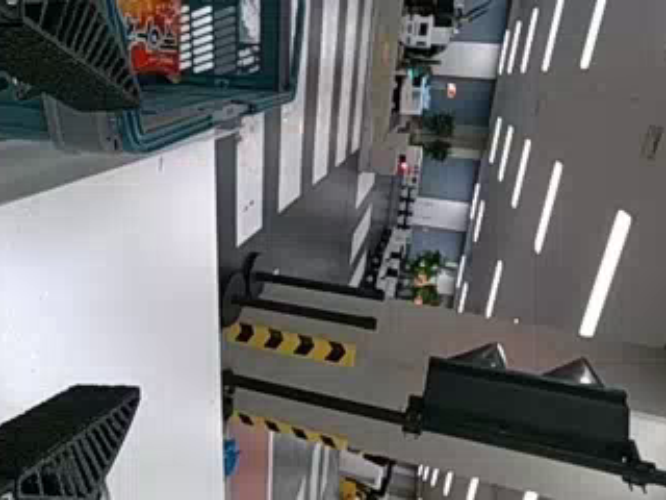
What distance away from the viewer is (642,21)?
4194mm

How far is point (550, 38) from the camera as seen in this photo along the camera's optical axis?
768.3 centimetres

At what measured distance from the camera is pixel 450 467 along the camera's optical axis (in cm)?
268.9

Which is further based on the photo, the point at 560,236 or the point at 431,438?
the point at 560,236

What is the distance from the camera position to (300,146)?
3678 mm

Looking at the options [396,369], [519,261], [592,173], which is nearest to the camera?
[396,369]

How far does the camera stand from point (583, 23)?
5.964 metres

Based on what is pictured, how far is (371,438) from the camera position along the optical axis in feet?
9.068

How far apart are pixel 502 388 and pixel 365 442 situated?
1.305m

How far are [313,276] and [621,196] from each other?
9.768 feet

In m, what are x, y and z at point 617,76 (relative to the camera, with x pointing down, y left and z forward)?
(-1.736, -2.825, 4.568)

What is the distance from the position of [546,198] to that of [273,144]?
480.0 cm

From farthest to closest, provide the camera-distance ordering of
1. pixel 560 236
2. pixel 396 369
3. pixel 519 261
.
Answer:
pixel 519 261 > pixel 560 236 > pixel 396 369

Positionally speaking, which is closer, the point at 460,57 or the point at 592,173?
the point at 592,173

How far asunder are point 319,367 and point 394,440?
2.059 feet

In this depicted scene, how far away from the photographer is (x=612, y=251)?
12.946 ft

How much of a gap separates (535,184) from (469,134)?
753.0 cm

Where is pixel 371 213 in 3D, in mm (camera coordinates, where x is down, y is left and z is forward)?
(-730, -757, 9058)

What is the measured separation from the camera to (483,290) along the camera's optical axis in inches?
386.88

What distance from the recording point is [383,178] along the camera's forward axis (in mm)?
10271

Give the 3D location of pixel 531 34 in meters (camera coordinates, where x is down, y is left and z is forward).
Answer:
(-4.413, -4.053, 9.307)

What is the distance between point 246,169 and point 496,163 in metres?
10.020

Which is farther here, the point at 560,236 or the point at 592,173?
the point at 560,236
